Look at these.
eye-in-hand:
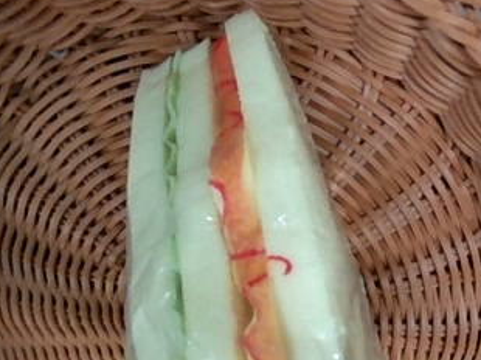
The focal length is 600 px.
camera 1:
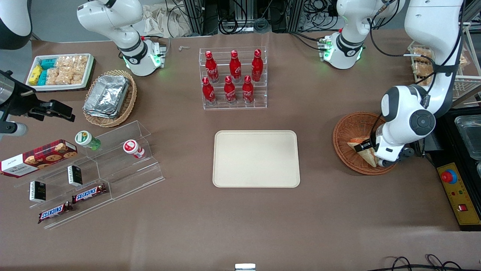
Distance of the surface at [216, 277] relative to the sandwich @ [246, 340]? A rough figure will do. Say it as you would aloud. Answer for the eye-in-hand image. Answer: Eighteen millimetres
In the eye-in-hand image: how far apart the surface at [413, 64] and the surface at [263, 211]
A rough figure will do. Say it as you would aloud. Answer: Seventy-three millimetres
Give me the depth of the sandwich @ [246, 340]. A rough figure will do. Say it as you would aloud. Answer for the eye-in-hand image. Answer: One hundred thirty millimetres
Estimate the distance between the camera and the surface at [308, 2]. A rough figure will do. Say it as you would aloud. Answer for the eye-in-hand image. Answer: One hundred eighty-three millimetres
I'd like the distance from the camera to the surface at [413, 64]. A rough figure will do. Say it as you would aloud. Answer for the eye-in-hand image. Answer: One hundred eighty-one millimetres
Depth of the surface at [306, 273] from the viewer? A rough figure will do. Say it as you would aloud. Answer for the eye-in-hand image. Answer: One hundred thirty-five millimetres
